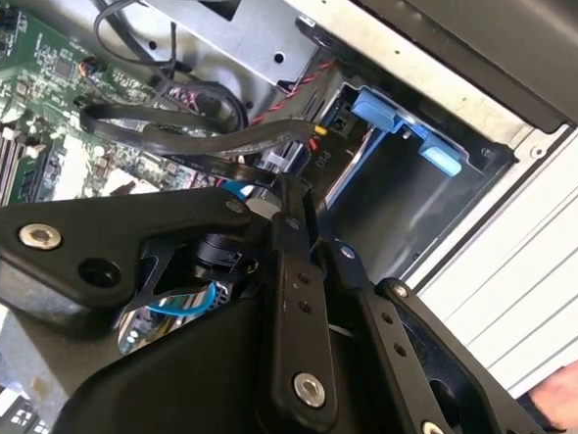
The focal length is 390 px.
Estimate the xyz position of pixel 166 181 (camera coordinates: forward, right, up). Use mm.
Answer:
(314, -100, 29)

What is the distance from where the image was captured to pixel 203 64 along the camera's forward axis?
0.923ft

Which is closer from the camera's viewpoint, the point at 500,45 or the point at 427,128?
the point at 500,45

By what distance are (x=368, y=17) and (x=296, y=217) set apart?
6.8 centimetres

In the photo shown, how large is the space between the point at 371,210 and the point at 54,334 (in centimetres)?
20.3

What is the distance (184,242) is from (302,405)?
0.053 m

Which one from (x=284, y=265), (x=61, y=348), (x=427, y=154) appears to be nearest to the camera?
(x=61, y=348)

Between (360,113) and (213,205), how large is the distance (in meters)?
0.069

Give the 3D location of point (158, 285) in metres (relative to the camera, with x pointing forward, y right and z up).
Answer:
(0.105, -0.036, -0.019)

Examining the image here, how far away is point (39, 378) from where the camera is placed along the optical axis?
6.5 centimetres

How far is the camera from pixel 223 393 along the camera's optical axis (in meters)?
0.066

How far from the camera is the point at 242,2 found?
184 mm

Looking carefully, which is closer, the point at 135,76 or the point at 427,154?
the point at 427,154

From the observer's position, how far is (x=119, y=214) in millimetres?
89

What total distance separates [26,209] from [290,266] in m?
0.059

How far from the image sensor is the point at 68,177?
0.319 m

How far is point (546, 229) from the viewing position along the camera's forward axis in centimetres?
32.8

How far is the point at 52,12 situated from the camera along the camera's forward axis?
0.900 feet

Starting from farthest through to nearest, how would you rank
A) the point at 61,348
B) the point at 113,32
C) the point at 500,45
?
the point at 113,32
the point at 500,45
the point at 61,348

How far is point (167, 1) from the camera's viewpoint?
0.609 ft

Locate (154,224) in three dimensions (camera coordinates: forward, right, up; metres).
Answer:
(0.091, -0.032, -0.002)

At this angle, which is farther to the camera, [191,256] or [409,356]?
[191,256]

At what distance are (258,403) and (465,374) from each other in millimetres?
55
